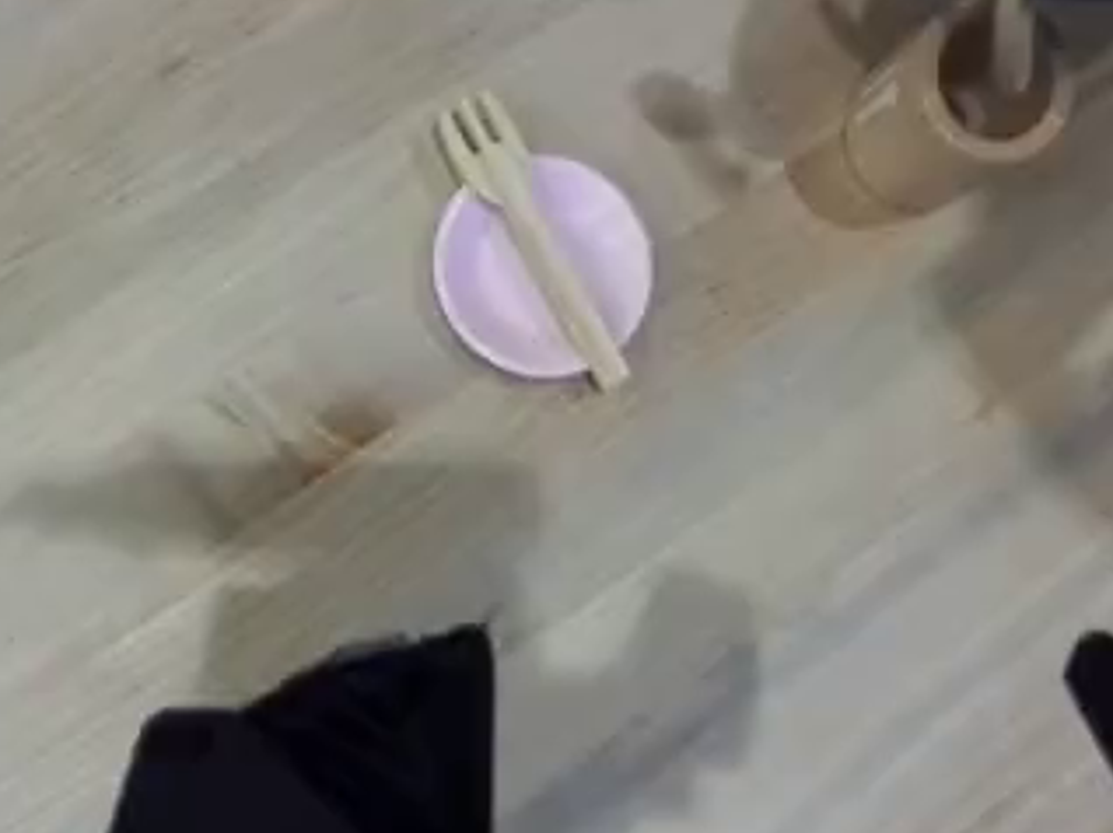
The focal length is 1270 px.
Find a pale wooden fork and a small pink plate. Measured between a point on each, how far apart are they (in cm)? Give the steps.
Pale wooden fork: at (484, 148), depth ~ 45.3 cm
Small pink plate: at (484, 288), depth ~ 45.4 cm
Gap across the image ~ 4.9 cm
Depth gap = 45.4 - 45.3 = 0.1 cm
Total distance = sqrt(gap across the image**2 + depth gap**2) = sqrt(4.9**2 + 0.1**2) = 4.9 cm
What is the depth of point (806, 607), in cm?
47.9
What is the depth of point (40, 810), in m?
0.43
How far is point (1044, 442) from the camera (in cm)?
49.6
